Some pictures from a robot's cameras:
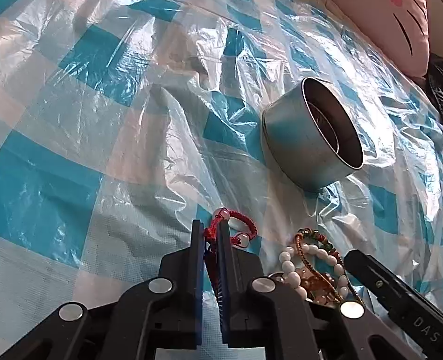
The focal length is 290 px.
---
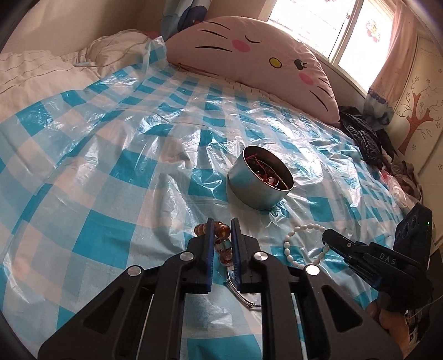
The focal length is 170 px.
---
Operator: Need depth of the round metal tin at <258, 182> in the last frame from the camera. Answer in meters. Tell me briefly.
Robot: That's 0.224 meters.
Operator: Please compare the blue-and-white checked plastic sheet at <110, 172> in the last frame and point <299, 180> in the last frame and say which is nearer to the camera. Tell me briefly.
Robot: Going with the blue-and-white checked plastic sheet at <110, 172> in the last frame.
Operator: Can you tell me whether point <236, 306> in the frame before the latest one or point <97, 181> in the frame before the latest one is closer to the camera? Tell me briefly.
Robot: It looks like point <236, 306> in the frame before the latest one is nearer.
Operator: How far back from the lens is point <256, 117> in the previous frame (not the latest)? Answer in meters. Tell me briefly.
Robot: I'd say 0.245 meters.
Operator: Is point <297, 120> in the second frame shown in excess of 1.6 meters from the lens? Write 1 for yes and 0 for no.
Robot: 0
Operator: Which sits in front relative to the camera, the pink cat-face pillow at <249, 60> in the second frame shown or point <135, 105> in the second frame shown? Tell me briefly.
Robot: Point <135, 105> in the second frame shown is the nearer one.
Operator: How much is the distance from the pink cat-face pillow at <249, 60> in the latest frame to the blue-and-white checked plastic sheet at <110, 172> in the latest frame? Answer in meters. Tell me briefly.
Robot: About 0.824 meters apart.
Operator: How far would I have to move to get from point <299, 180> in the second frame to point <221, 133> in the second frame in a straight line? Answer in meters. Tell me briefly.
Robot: My estimate is 0.192 meters.
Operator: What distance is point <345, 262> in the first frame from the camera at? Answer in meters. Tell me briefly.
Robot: Maybe 0.205 meters.
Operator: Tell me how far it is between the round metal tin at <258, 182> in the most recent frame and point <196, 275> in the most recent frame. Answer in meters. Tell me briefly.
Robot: Roughly 0.172 meters.
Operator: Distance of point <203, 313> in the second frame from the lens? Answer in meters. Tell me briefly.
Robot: 0.103 meters.
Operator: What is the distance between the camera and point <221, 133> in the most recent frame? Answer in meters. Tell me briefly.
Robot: Looks like 0.353 meters.
